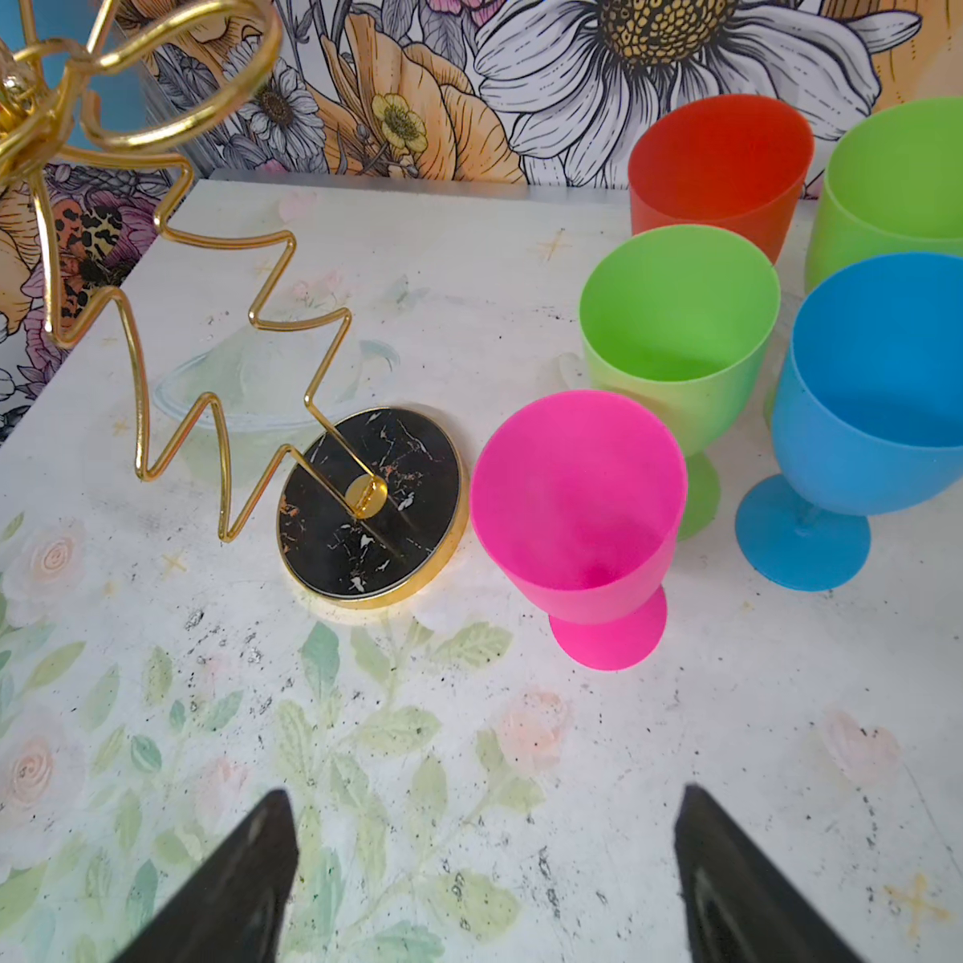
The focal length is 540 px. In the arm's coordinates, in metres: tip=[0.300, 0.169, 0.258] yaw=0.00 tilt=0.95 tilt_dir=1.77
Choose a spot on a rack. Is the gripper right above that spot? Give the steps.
Rack: pixel (371, 508)
Where the gripper would land: (593, 801)
Gap right in the picture ~ -0.147 m
Gap up in the picture ~ 0.185 m
Picture right, in the arm's axes = (cos(yaw), sin(yaw)) = (cos(0.00), sin(0.00)) = (1.000, 0.000)
Picture up, in the arm's axes = (-sin(yaw), cos(yaw)) = (0.000, 1.000)
Move = gap right * picture right + gap up * picture up = -0.147 * (1.000, 0.000) + 0.185 * (0.000, 1.000) = (-0.147, 0.185) m
New position = tip + move = (0.300, 0.169) + (-0.147, 0.185) = (0.153, 0.354) m
Length of the move = sqrt((-0.147)**2 + 0.185**2) = 0.236 m
Lined up (within 0.02 m)? 0.236 >= 0.02, so no
